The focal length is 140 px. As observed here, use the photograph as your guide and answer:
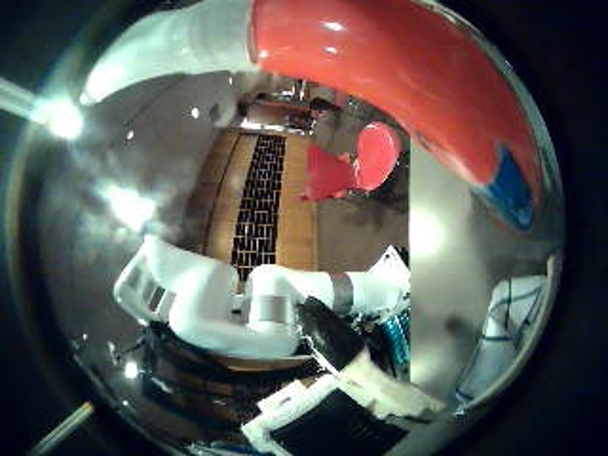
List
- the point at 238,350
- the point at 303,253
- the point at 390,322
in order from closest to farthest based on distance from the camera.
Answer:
the point at 238,350
the point at 390,322
the point at 303,253

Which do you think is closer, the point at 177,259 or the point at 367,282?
the point at 177,259

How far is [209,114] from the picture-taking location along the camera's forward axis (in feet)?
8.716

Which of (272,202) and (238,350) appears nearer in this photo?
(238,350)

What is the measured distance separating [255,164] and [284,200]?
4.153ft

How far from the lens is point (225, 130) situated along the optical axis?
360.3 cm

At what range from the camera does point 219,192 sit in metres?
3.036

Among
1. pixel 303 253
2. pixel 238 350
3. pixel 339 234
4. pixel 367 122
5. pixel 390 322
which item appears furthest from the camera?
pixel 303 253

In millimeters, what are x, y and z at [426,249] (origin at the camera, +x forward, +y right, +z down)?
(166, 176, 36)

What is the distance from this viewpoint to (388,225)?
1185mm

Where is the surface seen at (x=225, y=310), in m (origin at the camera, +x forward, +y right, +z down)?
(0.187, -0.120, 0.133)

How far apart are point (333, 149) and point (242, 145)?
8.502 ft

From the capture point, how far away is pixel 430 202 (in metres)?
0.164

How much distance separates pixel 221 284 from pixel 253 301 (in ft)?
0.201

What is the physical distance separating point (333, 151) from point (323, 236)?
164.1cm

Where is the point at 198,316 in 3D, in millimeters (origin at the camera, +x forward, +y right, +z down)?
(144, -137, 121)

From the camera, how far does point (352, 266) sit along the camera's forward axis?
5.595 feet

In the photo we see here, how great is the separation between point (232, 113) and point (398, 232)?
5.460 metres

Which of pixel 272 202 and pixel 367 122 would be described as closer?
pixel 367 122

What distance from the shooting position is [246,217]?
118.39 inches

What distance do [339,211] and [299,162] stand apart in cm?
213.0

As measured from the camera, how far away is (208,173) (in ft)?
10.182

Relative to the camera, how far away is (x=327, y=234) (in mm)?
2598
